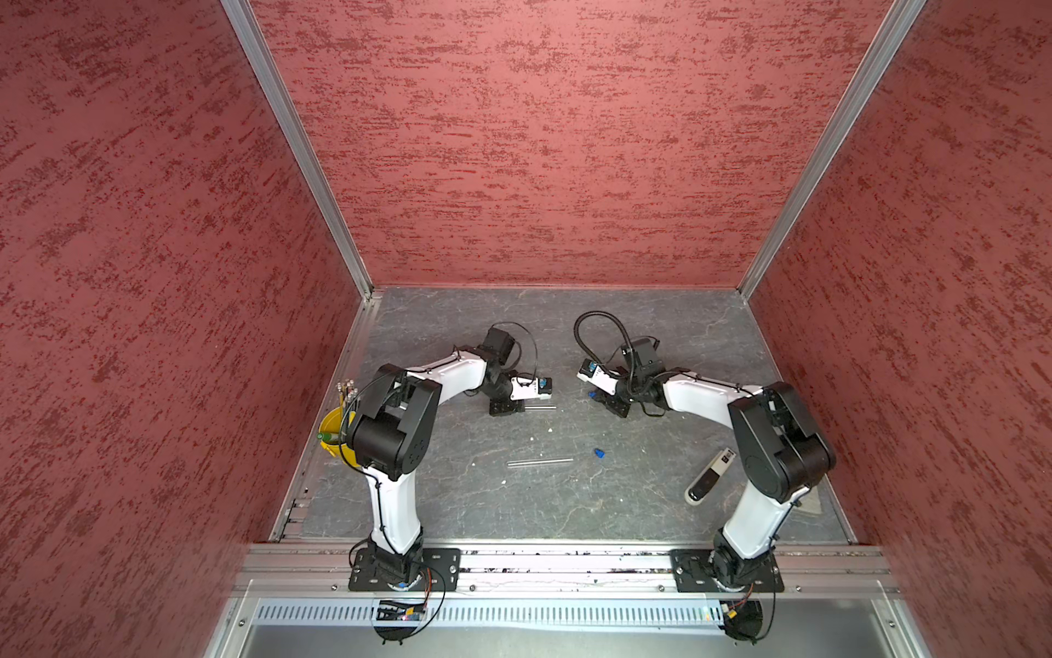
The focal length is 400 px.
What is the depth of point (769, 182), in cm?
99.1
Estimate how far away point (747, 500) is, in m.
0.588
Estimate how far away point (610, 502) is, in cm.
83.9
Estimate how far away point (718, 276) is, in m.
1.232
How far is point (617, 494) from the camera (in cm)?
84.9
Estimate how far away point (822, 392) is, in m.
0.939
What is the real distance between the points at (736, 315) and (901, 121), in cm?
57.8
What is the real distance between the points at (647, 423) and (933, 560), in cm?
52.6
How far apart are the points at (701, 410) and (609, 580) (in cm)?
38.6
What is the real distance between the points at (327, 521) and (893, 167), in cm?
131.3
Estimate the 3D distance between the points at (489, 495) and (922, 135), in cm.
105.9
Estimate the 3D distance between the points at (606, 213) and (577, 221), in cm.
7.8
